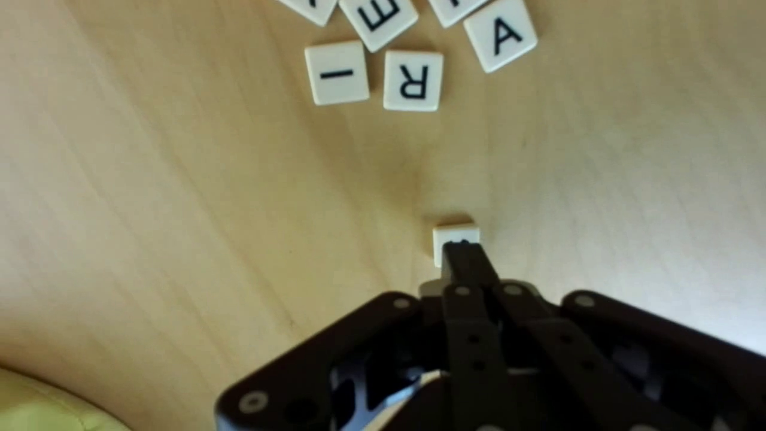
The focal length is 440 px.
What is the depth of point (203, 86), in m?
0.15
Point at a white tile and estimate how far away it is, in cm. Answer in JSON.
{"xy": [498, 27], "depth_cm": 13.9}
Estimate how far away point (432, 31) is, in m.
0.14
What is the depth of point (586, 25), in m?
0.14
